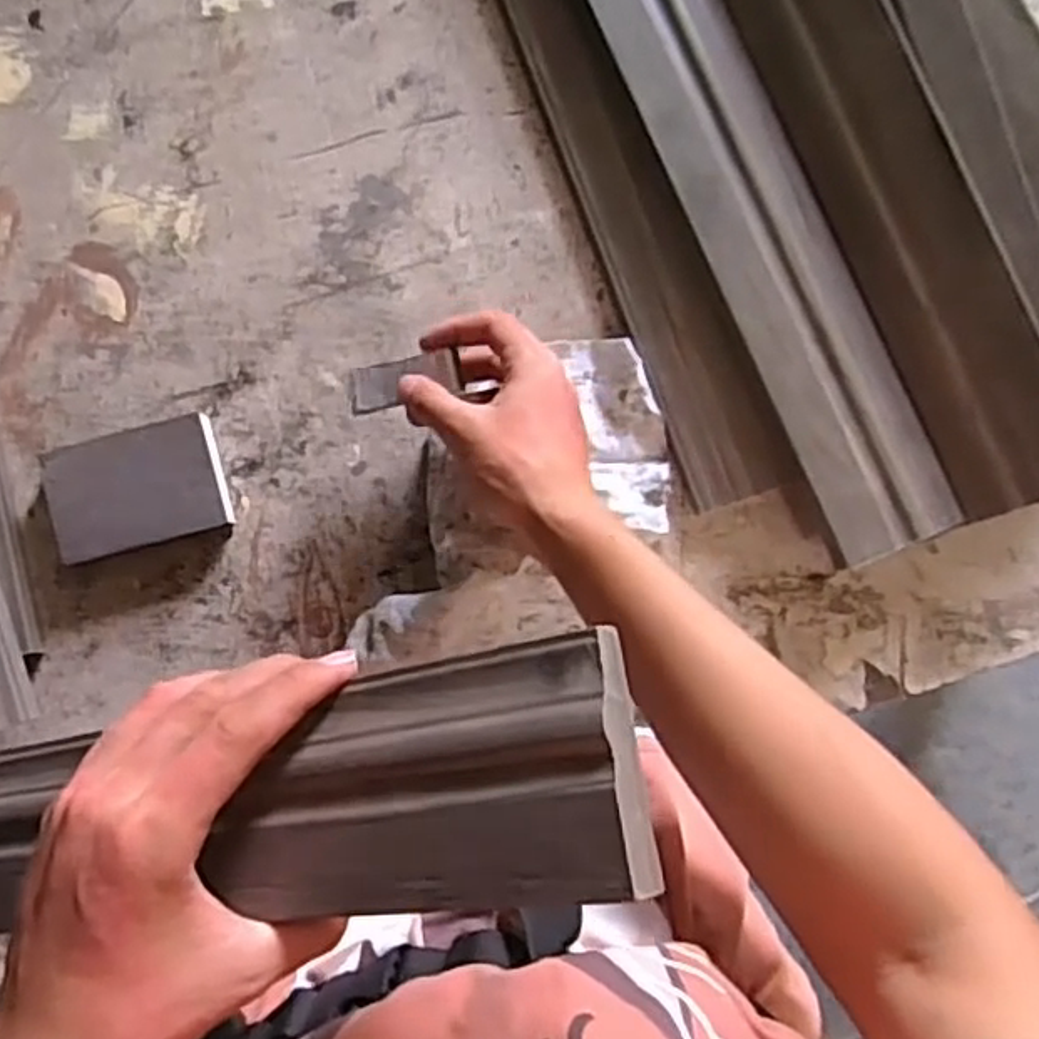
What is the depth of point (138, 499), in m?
0.579
